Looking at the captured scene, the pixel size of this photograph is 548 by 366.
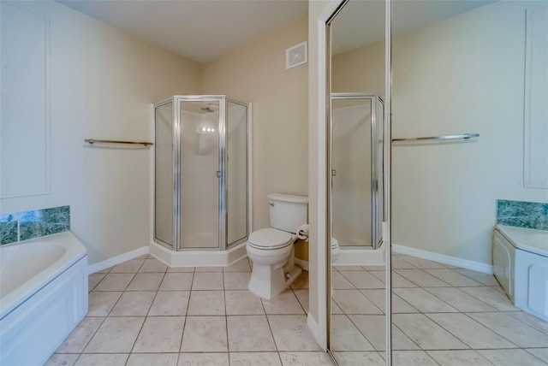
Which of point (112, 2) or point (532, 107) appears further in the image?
point (112, 2)

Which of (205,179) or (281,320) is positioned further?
(205,179)

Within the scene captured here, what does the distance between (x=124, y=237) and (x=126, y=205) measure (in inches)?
14.0

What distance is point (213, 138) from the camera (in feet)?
8.55

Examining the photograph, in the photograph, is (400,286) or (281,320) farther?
(281,320)

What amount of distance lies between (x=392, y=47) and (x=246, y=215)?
7.37 ft

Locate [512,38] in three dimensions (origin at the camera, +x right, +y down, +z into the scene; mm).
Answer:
(600, -363, 553)

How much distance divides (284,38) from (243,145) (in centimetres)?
123

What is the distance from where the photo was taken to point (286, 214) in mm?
2156

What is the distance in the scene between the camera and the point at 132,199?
2.53 meters

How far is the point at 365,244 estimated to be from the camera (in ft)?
3.48

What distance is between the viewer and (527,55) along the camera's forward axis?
530 millimetres

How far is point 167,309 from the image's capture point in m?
1.66

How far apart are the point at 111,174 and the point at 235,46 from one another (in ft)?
6.80

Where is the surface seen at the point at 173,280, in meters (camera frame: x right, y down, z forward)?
(-0.94, 0.92, 2.06)

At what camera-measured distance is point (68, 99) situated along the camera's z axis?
2.02m

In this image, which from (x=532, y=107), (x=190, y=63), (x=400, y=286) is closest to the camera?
(x=532, y=107)

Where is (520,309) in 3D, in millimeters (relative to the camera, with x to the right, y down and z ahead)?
(647, 332, 578)

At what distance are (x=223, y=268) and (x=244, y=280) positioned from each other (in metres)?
0.35

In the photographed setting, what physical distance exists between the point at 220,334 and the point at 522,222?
1.57 m

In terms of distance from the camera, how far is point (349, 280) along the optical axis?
43.3 inches

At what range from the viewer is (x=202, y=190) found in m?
2.71

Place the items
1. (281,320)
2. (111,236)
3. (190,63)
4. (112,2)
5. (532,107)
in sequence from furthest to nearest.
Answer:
(190,63) > (111,236) > (112,2) > (281,320) > (532,107)
